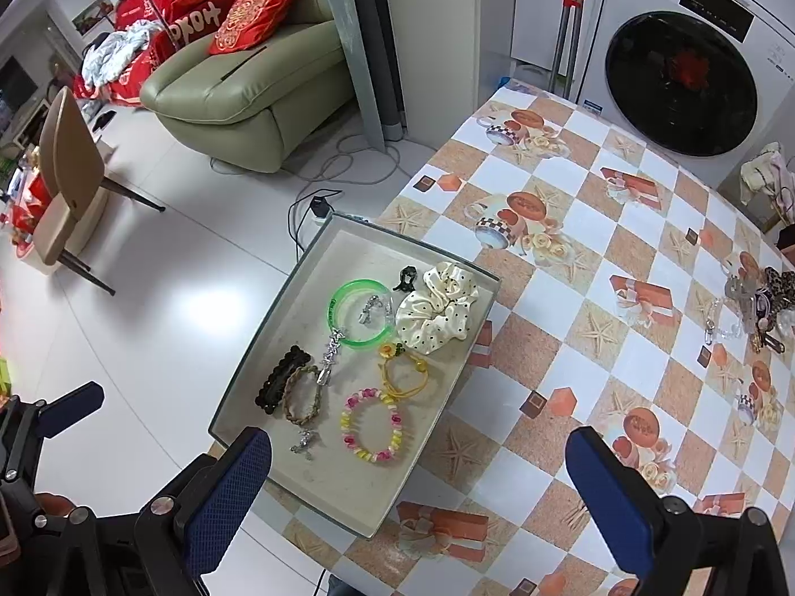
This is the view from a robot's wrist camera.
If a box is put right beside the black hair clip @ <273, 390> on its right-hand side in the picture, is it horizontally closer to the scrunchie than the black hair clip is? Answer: yes
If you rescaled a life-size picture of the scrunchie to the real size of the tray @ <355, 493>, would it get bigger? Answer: yes
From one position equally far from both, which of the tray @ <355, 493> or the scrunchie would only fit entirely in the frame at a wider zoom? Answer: the tray
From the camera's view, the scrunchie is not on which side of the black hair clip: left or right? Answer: left
